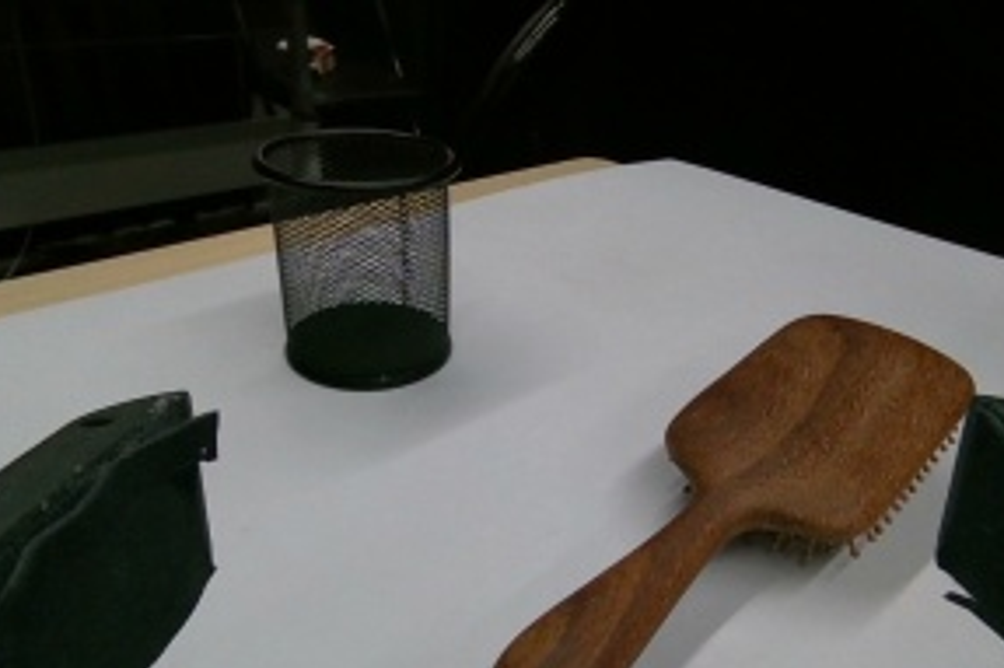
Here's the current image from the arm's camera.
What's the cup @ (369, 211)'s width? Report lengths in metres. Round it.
A gripper closing on the cup @ (369, 211) needs an opening of about 0.08 metres.

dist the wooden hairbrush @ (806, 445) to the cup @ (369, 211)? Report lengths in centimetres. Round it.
Measured point to point, the wooden hairbrush @ (806, 445) and the cup @ (369, 211) are 19 centimetres apart.

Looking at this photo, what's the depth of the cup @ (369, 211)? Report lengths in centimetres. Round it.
In camera coordinates, the cup @ (369, 211) has a depth of 31 centimetres.

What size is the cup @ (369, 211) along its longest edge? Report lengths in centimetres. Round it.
Along its longest axis, the cup @ (369, 211) measures 13 centimetres.

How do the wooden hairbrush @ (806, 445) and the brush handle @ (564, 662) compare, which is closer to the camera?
Out of the wooden hairbrush @ (806, 445) and the brush handle @ (564, 662), closest to the camera is the brush handle.

